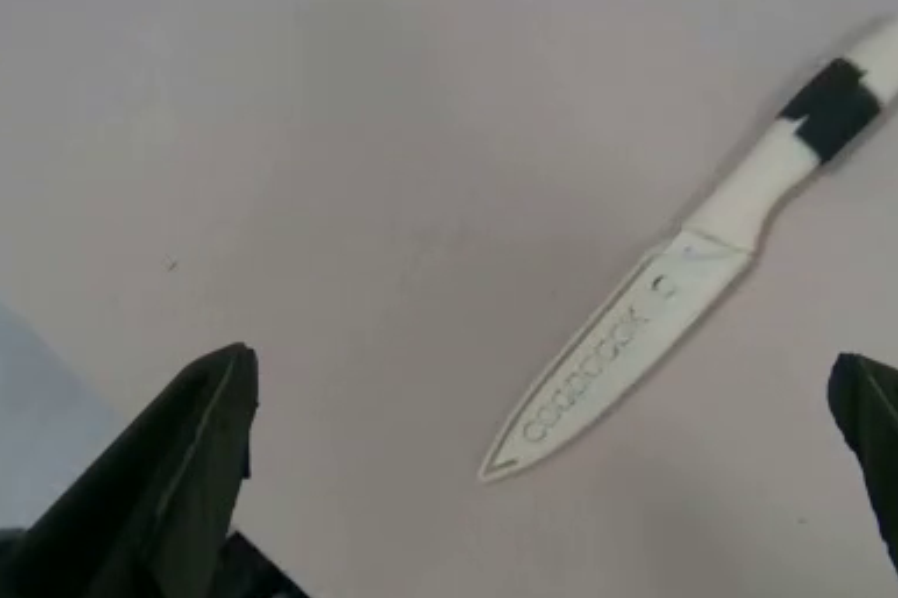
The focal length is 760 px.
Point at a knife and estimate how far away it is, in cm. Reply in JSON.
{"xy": [706, 250], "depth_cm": 24.2}
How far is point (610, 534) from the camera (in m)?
0.239
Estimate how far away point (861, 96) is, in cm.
23.3
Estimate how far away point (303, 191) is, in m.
0.277
